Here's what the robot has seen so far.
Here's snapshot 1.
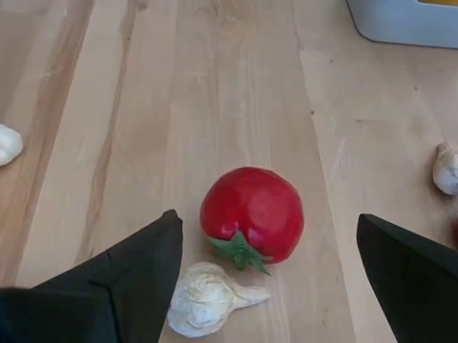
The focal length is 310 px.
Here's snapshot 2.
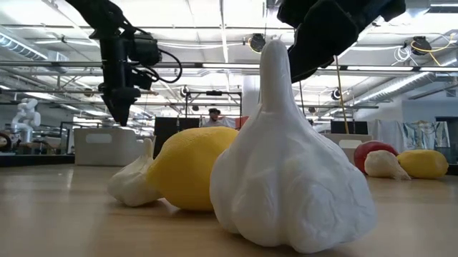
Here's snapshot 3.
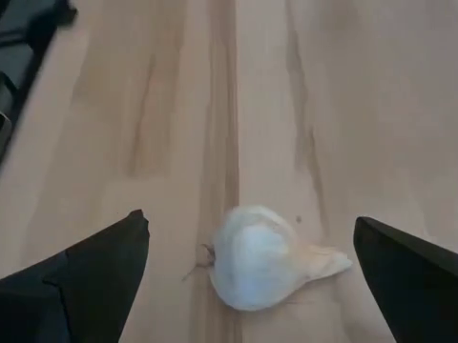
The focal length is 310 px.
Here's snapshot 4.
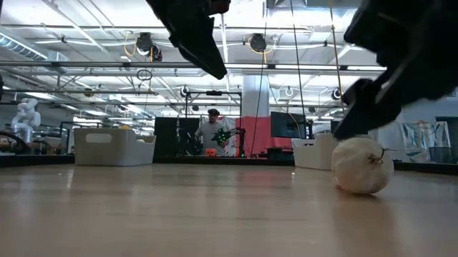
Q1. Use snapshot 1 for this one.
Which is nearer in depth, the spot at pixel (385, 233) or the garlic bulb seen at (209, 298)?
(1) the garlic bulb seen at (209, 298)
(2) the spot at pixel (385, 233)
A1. 2

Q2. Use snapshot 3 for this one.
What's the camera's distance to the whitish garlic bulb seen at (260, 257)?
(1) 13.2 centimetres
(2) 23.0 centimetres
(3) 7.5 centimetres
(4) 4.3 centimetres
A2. 1

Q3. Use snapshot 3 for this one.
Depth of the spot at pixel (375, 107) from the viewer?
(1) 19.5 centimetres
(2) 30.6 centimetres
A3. 1

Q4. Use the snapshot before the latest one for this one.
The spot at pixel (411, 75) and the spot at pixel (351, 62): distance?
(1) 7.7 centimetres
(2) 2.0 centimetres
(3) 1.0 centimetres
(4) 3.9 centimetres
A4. 4

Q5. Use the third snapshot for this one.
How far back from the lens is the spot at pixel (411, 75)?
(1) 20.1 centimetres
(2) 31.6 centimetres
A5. 1

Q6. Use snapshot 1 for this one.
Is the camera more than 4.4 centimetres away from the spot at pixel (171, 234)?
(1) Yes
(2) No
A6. 1

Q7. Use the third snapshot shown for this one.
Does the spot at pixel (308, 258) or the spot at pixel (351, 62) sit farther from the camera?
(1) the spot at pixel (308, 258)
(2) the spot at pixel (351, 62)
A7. 2

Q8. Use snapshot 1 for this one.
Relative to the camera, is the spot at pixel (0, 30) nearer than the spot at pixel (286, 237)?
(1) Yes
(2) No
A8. 2

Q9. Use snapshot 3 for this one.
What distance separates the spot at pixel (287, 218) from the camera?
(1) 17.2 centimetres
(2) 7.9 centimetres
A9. 1

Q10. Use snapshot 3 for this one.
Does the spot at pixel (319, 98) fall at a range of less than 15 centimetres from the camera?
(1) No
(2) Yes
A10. 1

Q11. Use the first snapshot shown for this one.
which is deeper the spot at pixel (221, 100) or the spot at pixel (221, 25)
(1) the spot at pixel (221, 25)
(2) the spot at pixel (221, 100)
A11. 1

